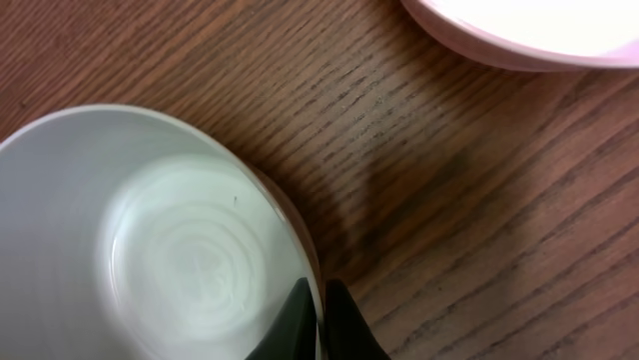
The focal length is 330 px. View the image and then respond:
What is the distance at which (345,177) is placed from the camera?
0.388 feet

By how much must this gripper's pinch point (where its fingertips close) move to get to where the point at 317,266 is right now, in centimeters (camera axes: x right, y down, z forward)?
(0.0, -0.3, 2.3)

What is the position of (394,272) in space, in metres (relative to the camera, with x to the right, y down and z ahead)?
(0.028, 0.034, 0.116)

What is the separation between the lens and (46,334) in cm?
11.5

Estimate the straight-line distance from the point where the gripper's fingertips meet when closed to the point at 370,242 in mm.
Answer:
32

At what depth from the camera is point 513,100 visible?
0.106 m

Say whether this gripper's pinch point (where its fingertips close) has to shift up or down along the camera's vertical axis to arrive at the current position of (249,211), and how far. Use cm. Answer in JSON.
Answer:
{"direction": "up", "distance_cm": 2.3}

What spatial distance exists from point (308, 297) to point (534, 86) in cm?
9.7

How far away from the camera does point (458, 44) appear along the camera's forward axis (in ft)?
0.351

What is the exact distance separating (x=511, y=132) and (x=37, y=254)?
6.77 inches

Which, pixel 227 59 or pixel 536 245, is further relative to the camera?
pixel 227 59

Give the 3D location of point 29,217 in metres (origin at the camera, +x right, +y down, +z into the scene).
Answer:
(-0.102, 0.014, 0.114)

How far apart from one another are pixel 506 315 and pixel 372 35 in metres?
0.107

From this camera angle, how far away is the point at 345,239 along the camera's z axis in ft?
0.391

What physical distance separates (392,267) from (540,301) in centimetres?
4.9

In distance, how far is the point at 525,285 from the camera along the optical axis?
4.22 inches

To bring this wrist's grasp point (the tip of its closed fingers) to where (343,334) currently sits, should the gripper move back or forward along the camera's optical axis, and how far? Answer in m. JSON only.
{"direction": "back", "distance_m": 0.033}

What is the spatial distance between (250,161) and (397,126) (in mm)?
57

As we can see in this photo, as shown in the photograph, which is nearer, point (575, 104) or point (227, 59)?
point (575, 104)

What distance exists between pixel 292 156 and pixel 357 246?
0.135 ft

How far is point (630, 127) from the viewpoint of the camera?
0.325 ft

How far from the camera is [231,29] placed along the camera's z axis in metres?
0.126

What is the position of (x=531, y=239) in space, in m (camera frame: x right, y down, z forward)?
(0.071, 0.020, 0.106)

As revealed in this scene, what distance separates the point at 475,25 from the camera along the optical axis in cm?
10.5
